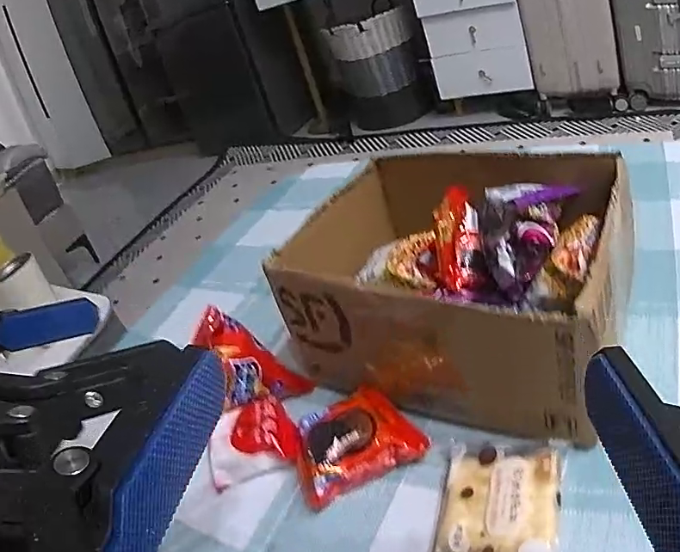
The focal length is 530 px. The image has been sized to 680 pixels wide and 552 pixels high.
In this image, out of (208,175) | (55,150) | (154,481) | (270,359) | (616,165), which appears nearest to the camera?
(154,481)

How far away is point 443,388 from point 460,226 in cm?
10.8

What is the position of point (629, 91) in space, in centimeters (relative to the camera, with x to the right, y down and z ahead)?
(104.1, -65.5, 161.6)

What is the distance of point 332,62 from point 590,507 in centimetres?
218.4

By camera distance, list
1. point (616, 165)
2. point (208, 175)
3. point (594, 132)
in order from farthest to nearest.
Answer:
point (208, 175)
point (594, 132)
point (616, 165)

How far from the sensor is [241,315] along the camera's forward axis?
53.6 cm

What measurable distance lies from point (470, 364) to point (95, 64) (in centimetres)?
325.3

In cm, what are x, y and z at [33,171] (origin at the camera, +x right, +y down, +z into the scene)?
(-121.6, -36.8, 179.1)

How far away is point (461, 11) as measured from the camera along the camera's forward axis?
5.707ft

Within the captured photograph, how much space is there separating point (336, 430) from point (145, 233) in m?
1.974

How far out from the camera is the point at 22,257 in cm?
78.9

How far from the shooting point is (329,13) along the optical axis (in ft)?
6.902

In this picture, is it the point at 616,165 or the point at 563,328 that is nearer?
the point at 563,328

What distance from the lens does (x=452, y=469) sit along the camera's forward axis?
0.300 meters

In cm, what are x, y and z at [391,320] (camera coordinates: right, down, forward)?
(2.9, 2.6, 30.6)

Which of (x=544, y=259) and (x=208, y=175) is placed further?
(x=208, y=175)

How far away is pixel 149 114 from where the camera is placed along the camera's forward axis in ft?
9.325

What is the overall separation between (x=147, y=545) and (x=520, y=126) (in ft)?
6.505

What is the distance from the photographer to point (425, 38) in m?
2.045

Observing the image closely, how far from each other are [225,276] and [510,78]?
1.624m

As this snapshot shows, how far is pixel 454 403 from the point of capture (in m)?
0.326

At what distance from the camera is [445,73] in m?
1.940
